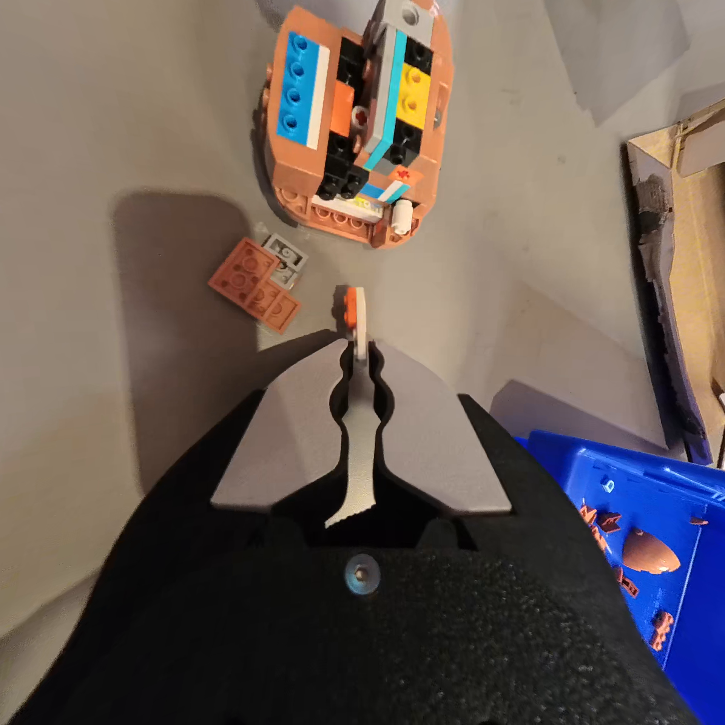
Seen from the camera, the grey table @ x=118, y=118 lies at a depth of 11.0 centimetres.
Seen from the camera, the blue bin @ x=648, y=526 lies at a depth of 25.0 centimetres.
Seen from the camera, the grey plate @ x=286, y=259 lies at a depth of 12.2 centimetres.
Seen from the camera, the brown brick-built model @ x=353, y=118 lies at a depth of 10.2 centimetres.
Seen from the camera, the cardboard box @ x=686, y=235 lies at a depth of 24.3 centimetres.
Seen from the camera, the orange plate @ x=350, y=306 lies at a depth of 13.1 centimetres.
